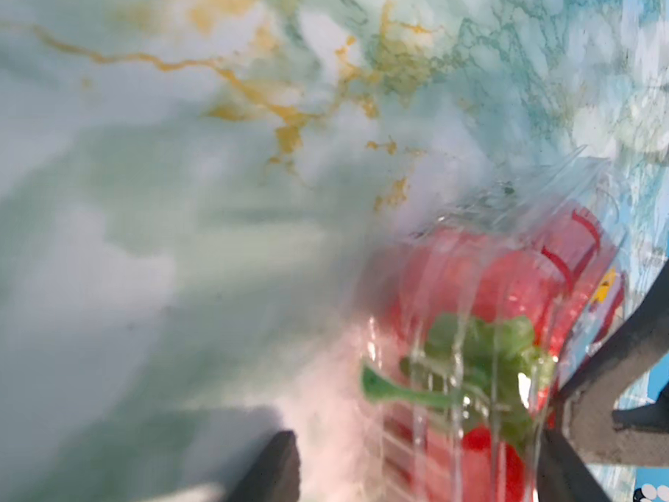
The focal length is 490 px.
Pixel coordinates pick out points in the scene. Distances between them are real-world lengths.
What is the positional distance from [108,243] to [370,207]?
2.17 inches

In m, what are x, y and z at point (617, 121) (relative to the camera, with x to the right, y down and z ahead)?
(0.169, -0.071, 0.266)

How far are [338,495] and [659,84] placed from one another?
380 mm

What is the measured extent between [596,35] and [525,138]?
90mm

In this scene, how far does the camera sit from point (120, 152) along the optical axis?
0.071 meters

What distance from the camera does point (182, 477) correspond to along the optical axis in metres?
0.090

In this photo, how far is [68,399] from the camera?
0.074 meters

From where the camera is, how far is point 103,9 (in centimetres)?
6.5

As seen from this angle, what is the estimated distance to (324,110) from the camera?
94mm

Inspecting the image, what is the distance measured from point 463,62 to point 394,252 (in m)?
0.053

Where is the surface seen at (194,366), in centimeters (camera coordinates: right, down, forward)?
(-2.1, 1.7, 8.7)

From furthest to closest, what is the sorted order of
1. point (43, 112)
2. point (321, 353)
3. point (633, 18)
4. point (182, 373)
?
1. point (633, 18)
2. point (321, 353)
3. point (182, 373)
4. point (43, 112)

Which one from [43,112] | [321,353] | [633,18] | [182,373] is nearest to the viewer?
[43,112]

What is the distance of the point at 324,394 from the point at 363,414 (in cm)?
1.7

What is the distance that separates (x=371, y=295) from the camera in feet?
0.386

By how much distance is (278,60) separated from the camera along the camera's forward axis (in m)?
0.084

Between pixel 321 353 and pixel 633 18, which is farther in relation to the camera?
pixel 633 18

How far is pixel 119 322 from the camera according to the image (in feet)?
0.250

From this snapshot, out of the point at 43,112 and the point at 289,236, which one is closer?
the point at 43,112

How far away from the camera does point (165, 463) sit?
8.7 centimetres

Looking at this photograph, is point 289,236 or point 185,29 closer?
point 185,29

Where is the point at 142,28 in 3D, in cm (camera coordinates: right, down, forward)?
(-2.6, -2.9, 6.9)
